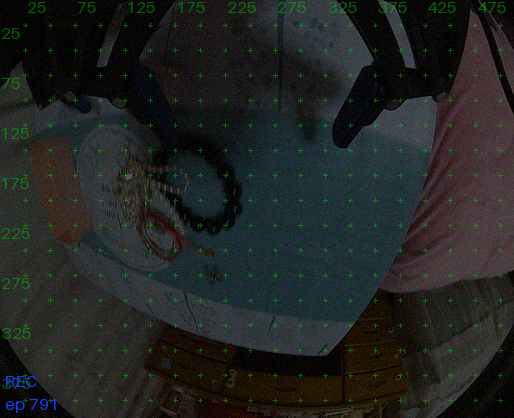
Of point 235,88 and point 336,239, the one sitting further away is point 336,239.
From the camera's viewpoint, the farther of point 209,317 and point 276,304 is point 209,317.
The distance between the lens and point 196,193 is 175 millimeters.
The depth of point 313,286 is 195 millimeters.
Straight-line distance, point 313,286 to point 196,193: 155 millimeters.
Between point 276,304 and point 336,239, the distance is 115 millimeters.
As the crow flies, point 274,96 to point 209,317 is 301 millimeters.
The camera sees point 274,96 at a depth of 132 millimeters.
